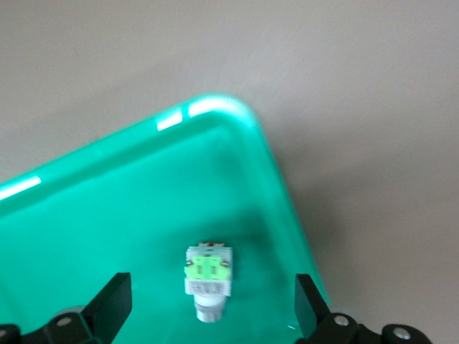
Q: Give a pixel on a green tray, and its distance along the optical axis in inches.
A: (x=108, y=208), 10 in
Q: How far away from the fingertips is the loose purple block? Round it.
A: Not visible
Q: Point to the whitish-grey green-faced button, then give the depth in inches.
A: (x=209, y=276), 9 in
